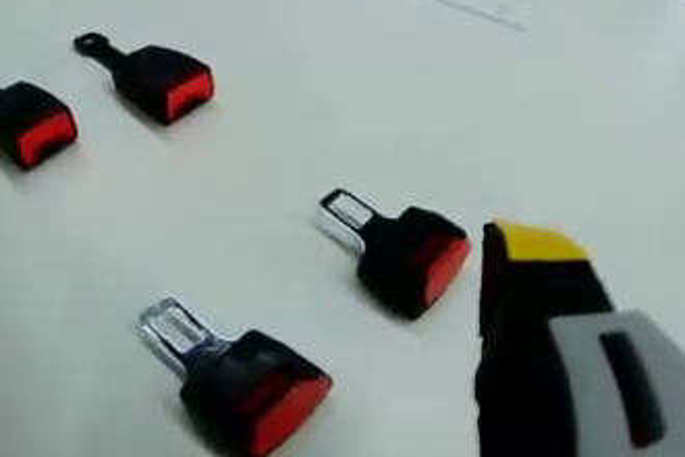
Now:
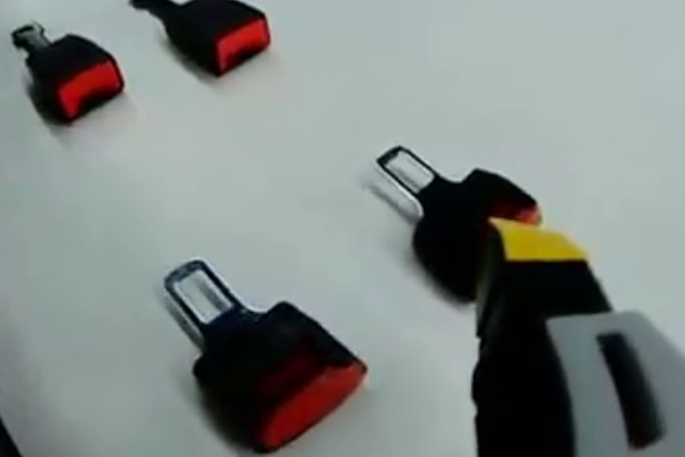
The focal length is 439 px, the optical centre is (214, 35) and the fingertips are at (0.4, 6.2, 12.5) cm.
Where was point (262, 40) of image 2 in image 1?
[207, 91]
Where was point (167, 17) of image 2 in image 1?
[113, 66]
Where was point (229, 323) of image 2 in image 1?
[204, 352]
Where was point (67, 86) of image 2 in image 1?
[25, 135]
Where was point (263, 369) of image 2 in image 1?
[242, 389]
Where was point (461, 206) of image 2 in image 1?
[400, 239]
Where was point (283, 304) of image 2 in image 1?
[252, 332]
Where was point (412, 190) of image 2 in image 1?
[353, 227]
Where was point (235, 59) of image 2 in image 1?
[182, 109]
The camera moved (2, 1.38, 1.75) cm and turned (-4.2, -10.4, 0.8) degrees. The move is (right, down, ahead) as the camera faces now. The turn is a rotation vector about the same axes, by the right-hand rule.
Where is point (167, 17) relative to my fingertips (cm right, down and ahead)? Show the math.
Match in image 1: (113, 66)
Lens distortion: small
With the camera's turn undone = (113, 66) rotated by (4.2, 10.4, -0.8) degrees = (195, 34)
Shift in x = 195 - 167 = 28 px
Pixels from centre = 195 - 214 = -19 px
Depth = (focal length * move right - pixels from centre * move ahead) / shift = (439 * 2 - (-19) * 1.75) / 28 = (878 - (-33.25)) / 28 = 911.25 / 28 = 32.5 cm
Right of the camera = (x - centre x) * depth / focal length = (167 - 214) * 32.5 / 439 = -3.5 cm
Down from the camera = (y - centre y) * depth / focal length = (17 - 35) * 32.5 / 439 = -1.3 cm
From the fingertips = (right, down, depth) - fingertips = (-3.5, -1.3, 32.5) - (0.4, 6.2, 12.5) = (-3.9, -7.5, 20.0) cm
Would closing now pinch that exact spot? no
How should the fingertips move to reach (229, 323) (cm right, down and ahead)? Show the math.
Match in image 1: (204, 352)
Lens distortion: too large to triangulate
Estimated depth: about 14.1 cm
Right of the camera: about 0.6 cm
Down from the camera: about 10.9 cm
From the fingertips = (right, down, depth) - fingertips = (0.6, 10.9, 14.1) - (0.4, 6.2, 12.5) = (0.2, 4.7, 1.6) cm
Would closing now pinch that exact spot? no
